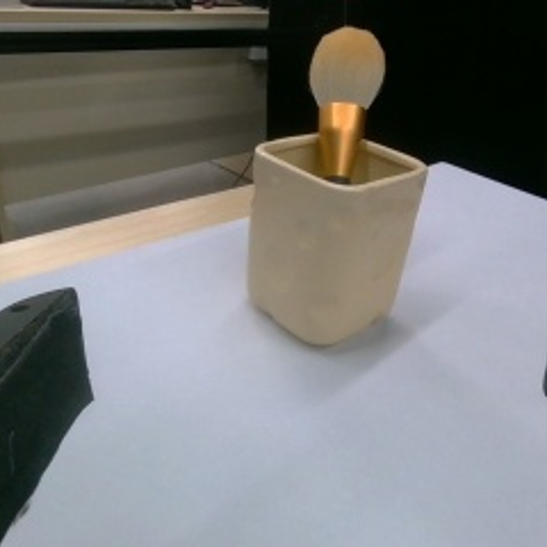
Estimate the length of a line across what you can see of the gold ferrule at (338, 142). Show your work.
Real size ≈ 2.4 cm
Opposite edges: (320, 142), (358, 142)
Size in pixels = 358 - 320 = 38 px
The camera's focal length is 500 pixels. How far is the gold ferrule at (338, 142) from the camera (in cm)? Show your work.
Depth = focal length × real size / size in pixels = 500 × 2.4 / 38 = 31.6 cm
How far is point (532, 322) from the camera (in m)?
0.350
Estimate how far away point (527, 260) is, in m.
0.429
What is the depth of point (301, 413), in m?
0.262
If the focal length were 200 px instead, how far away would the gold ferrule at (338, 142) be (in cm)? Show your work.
Depth = focal length × real size / size in pixels = 200 × 2.4 / 38 = 12.6 cm
